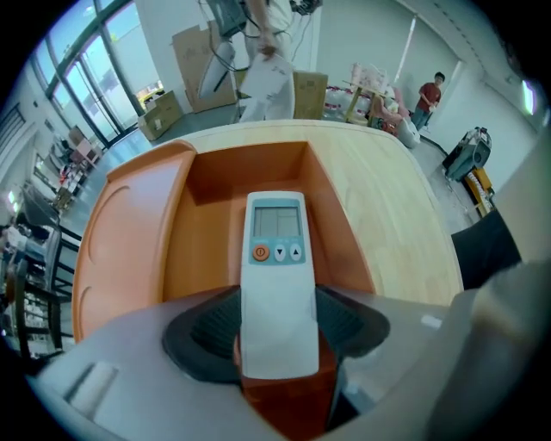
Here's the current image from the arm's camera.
Can you tell me which is farther away, pixel (x=273, y=126) or pixel (x=355, y=165)? Answer: pixel (x=273, y=126)
What distance separates pixel (x=205, y=118) from the camera? Answer: 1.316 metres
distance from camera to pixel (x=357, y=113)? Answer: 1.359 metres
Which sits in front relative to the camera, pixel (x=381, y=170) or pixel (x=315, y=127)? Answer: pixel (x=381, y=170)
need distance pixel (x=315, y=127) to pixel (x=273, y=126) Answer: 0.091 metres
What's the z-distance of pixel (x=206, y=116) from the camera? Answer: 1.342 metres
